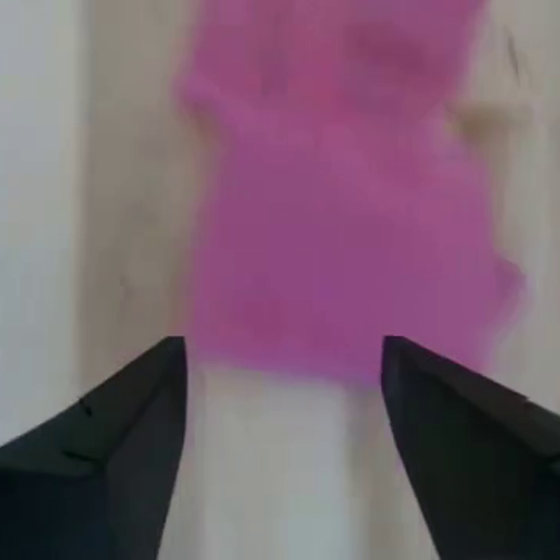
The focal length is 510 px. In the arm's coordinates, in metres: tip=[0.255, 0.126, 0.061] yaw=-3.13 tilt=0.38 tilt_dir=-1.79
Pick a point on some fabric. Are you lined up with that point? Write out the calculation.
Fabric: at (346, 257)
Spot straight below the gripper: (258, 333)
Offset right in the image ≈ 0.030 m
Offset up in the image ≈ 0.026 m
Image right, in the arm's axes = (cos(yaw), sin(yaw)) = (cos(-3.13), sin(-3.13)) = (-1.000, -0.012)
Image up, in the arm's axes = (-sin(yaw), cos(yaw)) = (0.012, -1.000)
Move = offset right × image right + offset up × image up = 0.030 × (-1.000, -0.012) + 0.026 × (0.012, -1.000) = (-0.030, -0.026) m
New position = tip + move = (0.255, 0.126) + (-0.030, -0.026) = (0.225, 0.100) m
Distance to move = √((-0.030)² + (-0.026)²) = 0.040 m
Lined up (within 0.02 m)? 0.040 ≥ 0.02, so no
